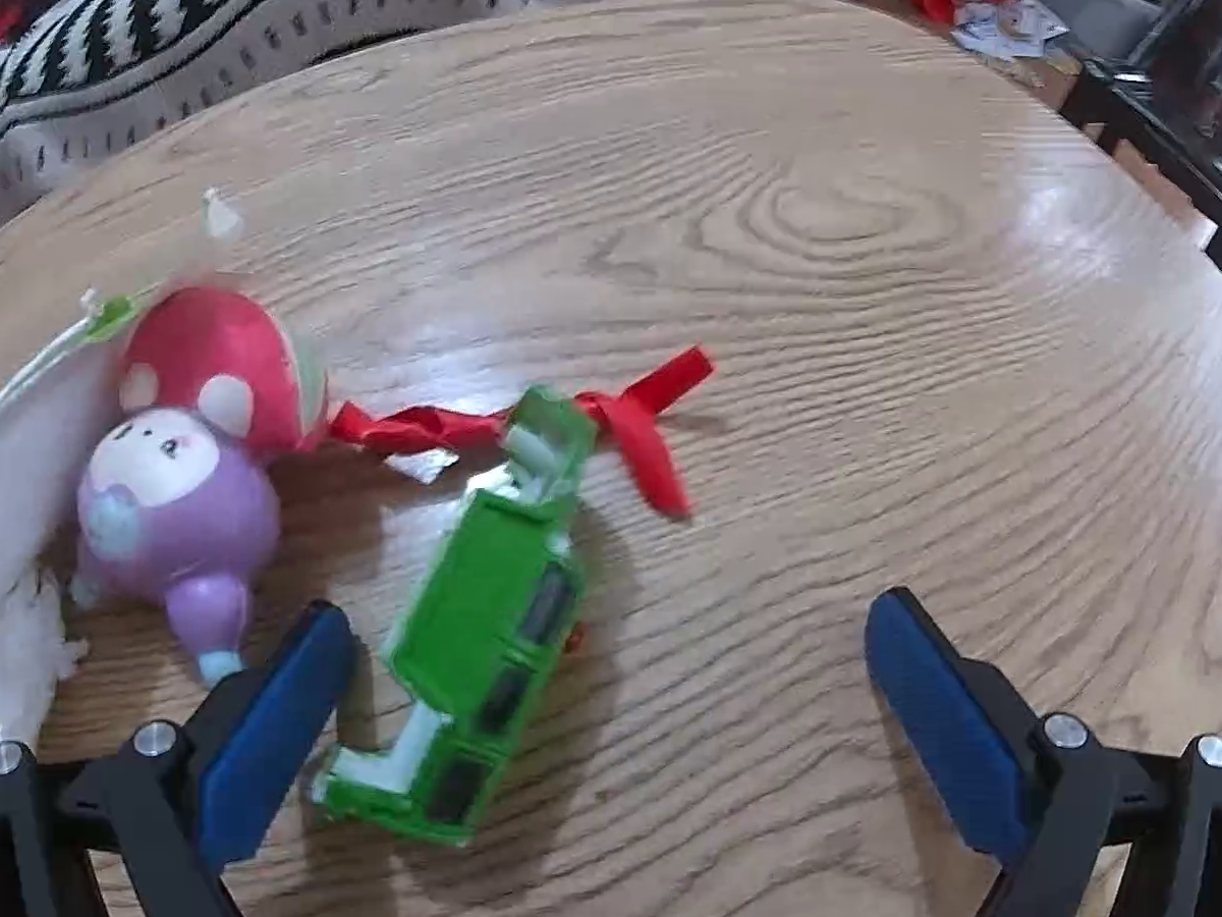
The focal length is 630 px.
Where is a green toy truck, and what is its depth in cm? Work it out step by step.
Position in the image: (485, 629)
Opposite edges: (416, 590), (557, 660)
Apparent span = √((557 − 416)² + (660 − 590)²) = 157 px
Actual span ≈ 2.4 cm
Depth = focal length × actual span ÷ apparent span = 630 × 2.4 ÷ 157 = 9.6 cm
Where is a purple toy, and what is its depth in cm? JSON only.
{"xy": [179, 515], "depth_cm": 9.0}
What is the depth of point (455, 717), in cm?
8.4
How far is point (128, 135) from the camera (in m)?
0.470
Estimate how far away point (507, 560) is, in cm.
9.5
